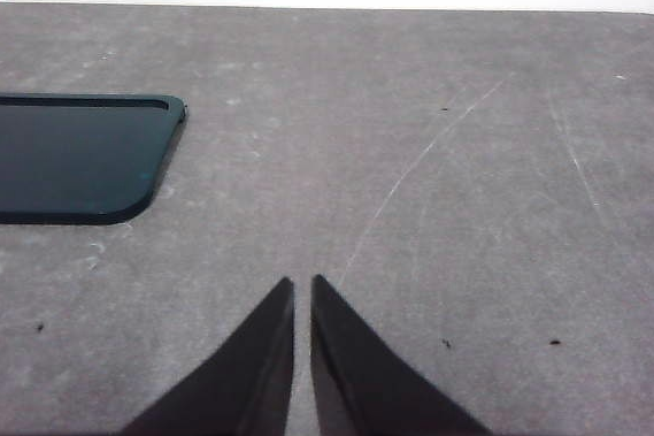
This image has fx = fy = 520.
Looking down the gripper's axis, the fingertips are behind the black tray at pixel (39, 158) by 241 mm.
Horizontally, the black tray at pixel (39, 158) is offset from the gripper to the left.
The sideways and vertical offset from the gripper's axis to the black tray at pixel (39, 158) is 184 mm to the left and 53 mm down.
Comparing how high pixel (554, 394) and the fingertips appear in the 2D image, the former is lower.
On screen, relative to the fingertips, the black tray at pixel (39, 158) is higher.
